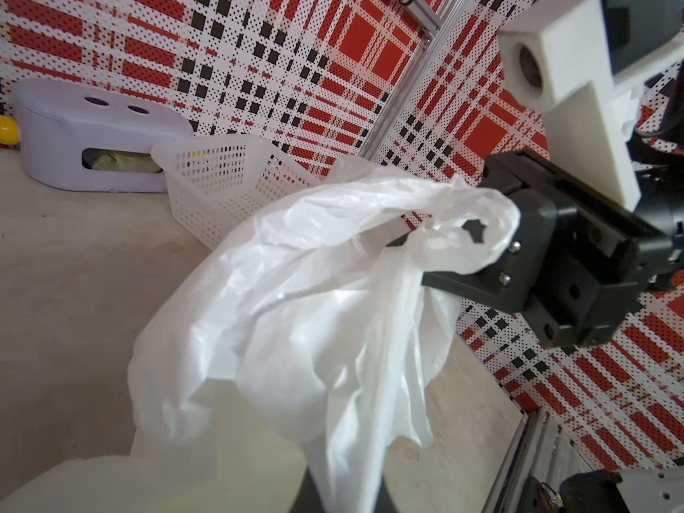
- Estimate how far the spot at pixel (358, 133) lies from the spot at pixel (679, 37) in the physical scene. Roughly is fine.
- ~77cm.
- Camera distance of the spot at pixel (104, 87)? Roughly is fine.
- ~45cm.
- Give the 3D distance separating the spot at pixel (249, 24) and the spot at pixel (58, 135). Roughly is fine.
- ~33cm.
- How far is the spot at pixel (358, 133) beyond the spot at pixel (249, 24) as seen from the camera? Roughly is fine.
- ~33cm.
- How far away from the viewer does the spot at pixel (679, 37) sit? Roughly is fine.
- ~10cm.
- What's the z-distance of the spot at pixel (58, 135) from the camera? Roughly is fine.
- ~35cm.
